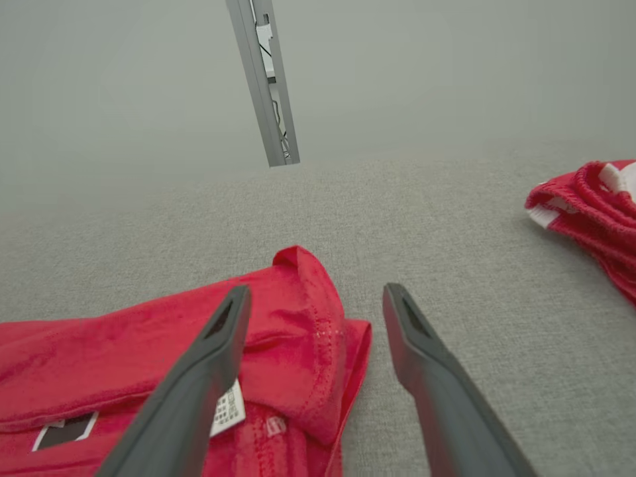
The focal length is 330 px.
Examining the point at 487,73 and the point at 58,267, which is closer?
the point at 58,267

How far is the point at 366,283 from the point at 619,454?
136 millimetres

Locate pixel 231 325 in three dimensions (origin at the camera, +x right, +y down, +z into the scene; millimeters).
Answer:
(-24, 24, 87)

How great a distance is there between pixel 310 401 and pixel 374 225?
0.528 feet

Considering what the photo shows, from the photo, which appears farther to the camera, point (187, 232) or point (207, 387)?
point (187, 232)

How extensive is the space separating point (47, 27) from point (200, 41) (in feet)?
0.886

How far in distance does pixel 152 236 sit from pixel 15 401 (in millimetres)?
160

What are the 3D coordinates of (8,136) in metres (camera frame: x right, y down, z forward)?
(-0.649, -0.216, 0.668)

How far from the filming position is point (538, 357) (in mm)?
154

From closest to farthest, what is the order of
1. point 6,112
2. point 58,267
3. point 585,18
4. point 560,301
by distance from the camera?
point 560,301, point 58,267, point 585,18, point 6,112

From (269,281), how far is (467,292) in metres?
0.115

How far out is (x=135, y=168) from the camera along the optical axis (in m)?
0.711

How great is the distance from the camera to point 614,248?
0.581 feet

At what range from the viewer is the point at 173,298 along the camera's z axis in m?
0.180

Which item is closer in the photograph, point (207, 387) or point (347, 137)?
point (207, 387)

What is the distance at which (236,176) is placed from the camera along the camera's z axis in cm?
39.0

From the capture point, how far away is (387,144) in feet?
2.256

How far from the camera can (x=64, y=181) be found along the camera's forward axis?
726 mm

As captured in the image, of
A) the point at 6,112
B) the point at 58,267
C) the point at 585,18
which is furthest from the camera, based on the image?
the point at 6,112

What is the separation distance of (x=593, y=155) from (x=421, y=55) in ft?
1.241

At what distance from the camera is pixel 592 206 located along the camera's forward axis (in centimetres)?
19.4

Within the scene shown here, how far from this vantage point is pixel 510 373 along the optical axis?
5.88 inches

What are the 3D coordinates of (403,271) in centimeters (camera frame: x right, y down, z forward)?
(5.5, 2.1, 20.9)
